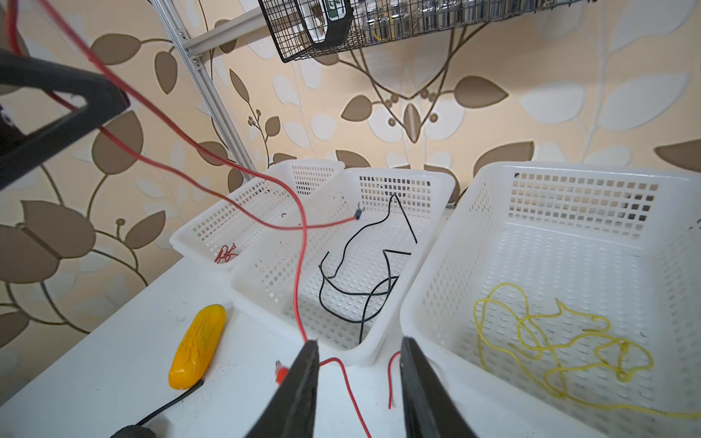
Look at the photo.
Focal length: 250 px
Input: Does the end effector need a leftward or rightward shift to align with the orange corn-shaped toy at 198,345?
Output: left
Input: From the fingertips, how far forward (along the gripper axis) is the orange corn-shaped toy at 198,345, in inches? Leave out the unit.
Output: 7.5
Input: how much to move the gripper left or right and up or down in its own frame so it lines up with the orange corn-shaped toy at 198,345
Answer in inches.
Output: left 9.6, then down 9.9
